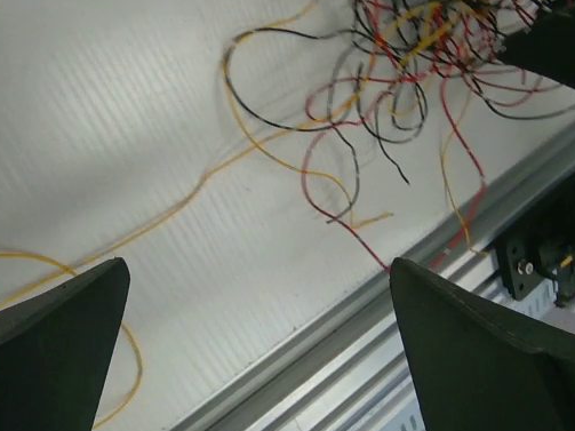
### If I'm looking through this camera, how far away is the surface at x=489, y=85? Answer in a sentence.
Its depth is about 13.7 in.

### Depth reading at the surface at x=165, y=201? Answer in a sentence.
I'd estimate 9.3 in.

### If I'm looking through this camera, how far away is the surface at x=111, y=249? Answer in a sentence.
It's roughly 8.9 in from the lens.

